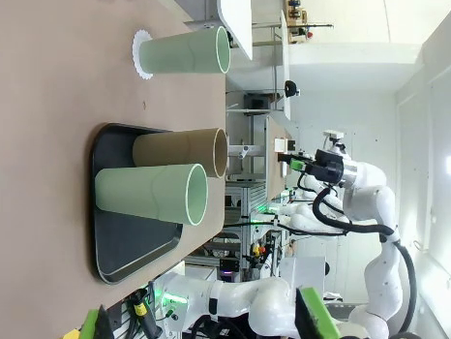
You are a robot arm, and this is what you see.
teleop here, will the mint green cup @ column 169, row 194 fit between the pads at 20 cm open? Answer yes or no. Yes
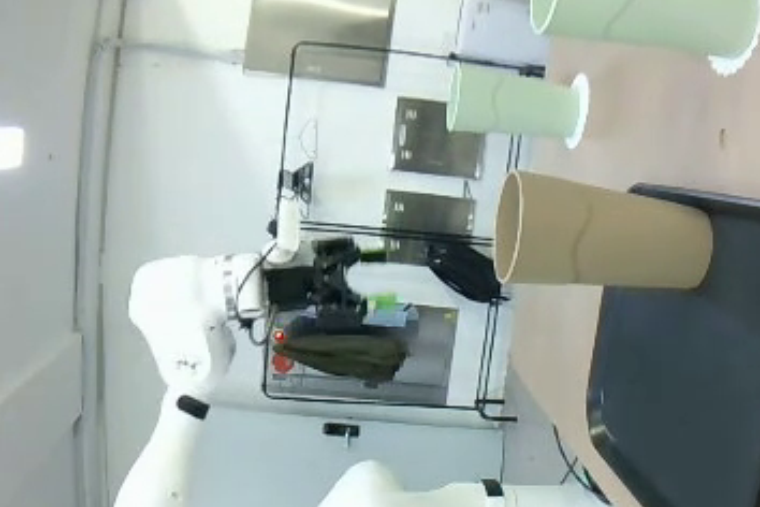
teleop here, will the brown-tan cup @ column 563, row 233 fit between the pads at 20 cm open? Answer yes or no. Yes
